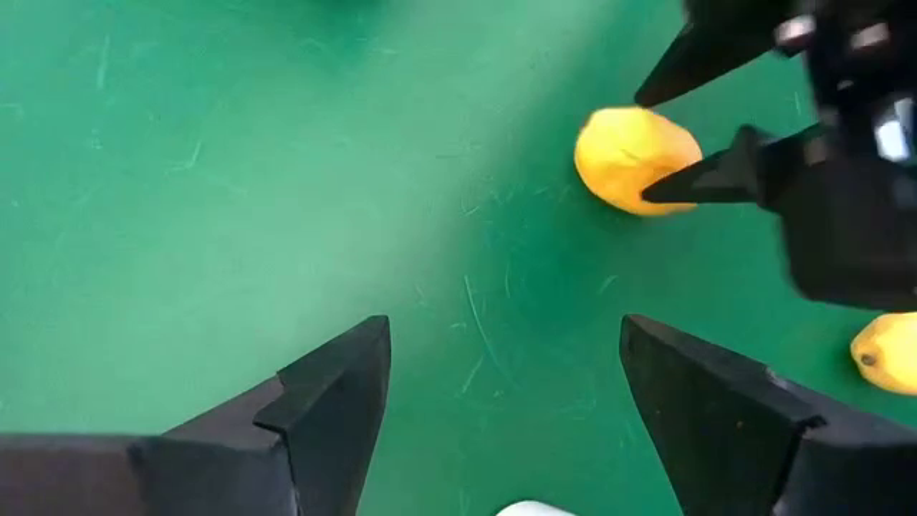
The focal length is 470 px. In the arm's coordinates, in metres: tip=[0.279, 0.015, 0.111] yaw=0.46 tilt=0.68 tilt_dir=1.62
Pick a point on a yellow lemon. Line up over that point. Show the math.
Yellow lemon: pixel (635, 148)
Going straight down, the gripper lands at: (408, 367)
Gap right in the image ≈ 0.102 m
Gap up in the image ≈ 0.105 m
Image right, in the arm's axes = (cos(yaw), sin(yaw)) = (cos(0.46), sin(0.46)) = (0.896, 0.444)
Image up, in the arm's axes = (-sin(yaw), cos(yaw)) = (-0.444, 0.896)
Move = gap right × image right + gap up × image up = 0.102 × (0.896, 0.444) + 0.105 × (-0.444, 0.896) = (0.045, 0.139) m
Target = tip + move = (0.279, 0.015) + (0.045, 0.139) = (0.324, 0.154) m
Length of the move = √(0.045² + 0.139²) = 0.146 m
Lined up before moving (within 0.02 m)? 0.146 ≥ 0.02, so no
